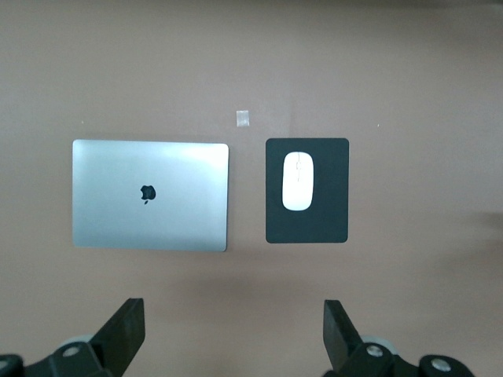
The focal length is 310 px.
If one were laid flat on top of the other, which could completely hide the other from above, the white mouse at (x=297, y=166) or the laptop at (x=154, y=195)? Answer in JSON. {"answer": "the laptop"}
To line the laptop at (x=154, y=195) up horizontally with the white mouse at (x=297, y=166) in the image, which way should it not slide, right or left? Answer in JSON. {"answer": "left"}
Would recording the width of the laptop at (x=154, y=195) in place of the width of the white mouse at (x=297, y=166) underestimate or overestimate the true width of the white mouse at (x=297, y=166)? Answer in JSON. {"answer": "overestimate"}
If the wrist camera were rolled a half turn about its viewing axis before the shot, which side of the white mouse at (x=297, y=166) would the laptop at (x=154, y=195) appear on, right or left? Answer in JSON. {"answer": "right"}
